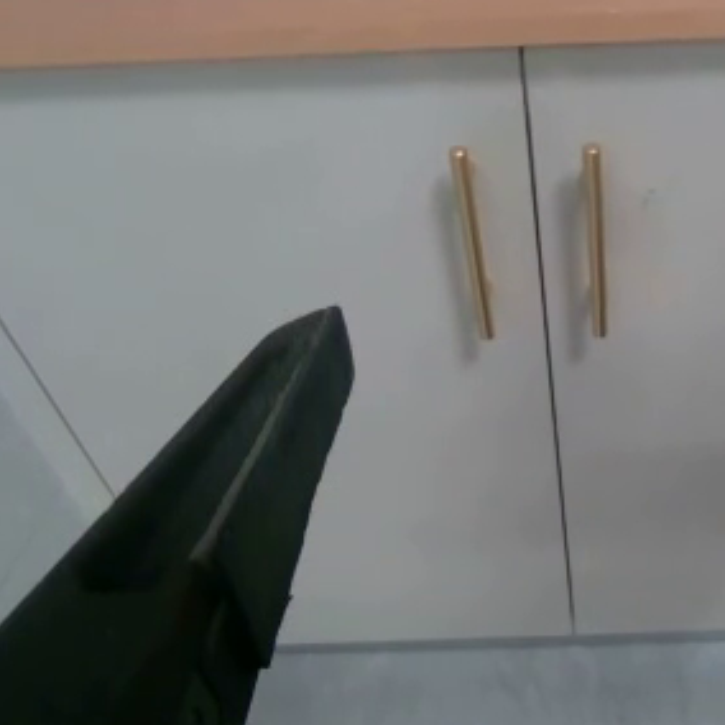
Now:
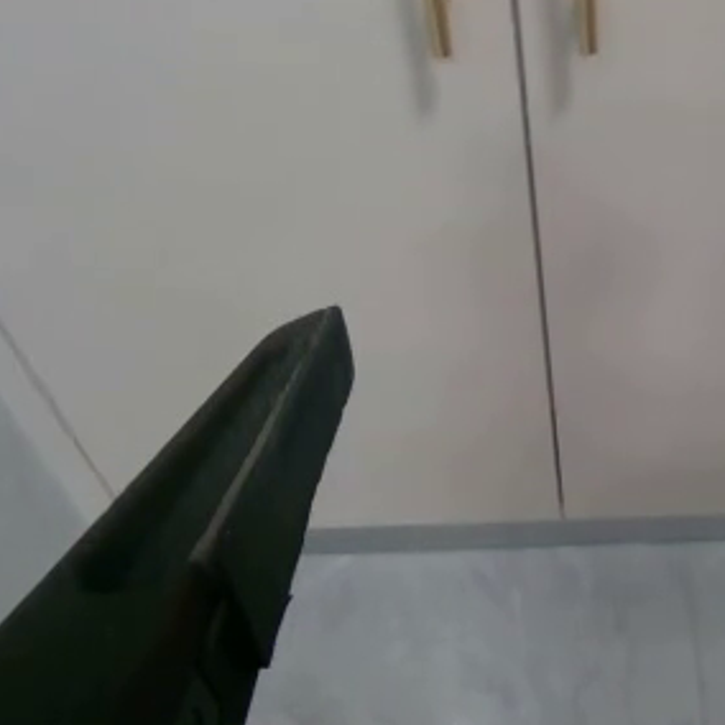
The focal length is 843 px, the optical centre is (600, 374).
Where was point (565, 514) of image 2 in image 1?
[575, 629]
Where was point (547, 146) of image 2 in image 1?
[566, 379]
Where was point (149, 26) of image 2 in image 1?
[255, 307]
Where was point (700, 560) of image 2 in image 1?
[691, 656]
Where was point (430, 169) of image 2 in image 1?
[471, 394]
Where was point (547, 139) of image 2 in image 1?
[566, 374]
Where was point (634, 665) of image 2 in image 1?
out of view
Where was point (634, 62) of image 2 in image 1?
[636, 325]
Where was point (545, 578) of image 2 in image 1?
[556, 672]
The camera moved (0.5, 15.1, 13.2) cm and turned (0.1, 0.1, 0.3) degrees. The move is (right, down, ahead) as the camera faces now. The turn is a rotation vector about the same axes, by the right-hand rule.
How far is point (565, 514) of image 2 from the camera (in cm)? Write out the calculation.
In image 1: (575, 629)
Lens distortion: small
Without the rotation = (575, 629) rotated by (-0.1, -0.1, -0.3) degrees = (575, 631)
Disparity in y = 631 - 514 = 117 px
Pixels from centre = 631 - 374 = 257 px
Depth = (focal length * move down - pixels from centre * move ahead) / disparity = (843 * 15.1 - 257 * 13.2) / 117 = (12729.3 - 3392.4) / 117 = 9336.9 / 117 = 79.8 cm
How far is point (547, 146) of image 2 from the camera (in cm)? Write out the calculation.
In image 1: (566, 379)
Lens distortion: small
Without the rotation = (566, 379) rotated by (-0.1, -0.1, -0.3) degrees = (565, 381)
Disparity in y = 381 - 146 = 235 px
Pixels from centre = 381 - 374 = 7 px
Depth = (focal length * move down - pixels from centre * move ahead) / disparity = (843 * 15.1 - 7 * 13.2) / 235 = (12729.3 - 92.4) / 235 = 12636.9 / 235 = 53.8 cm
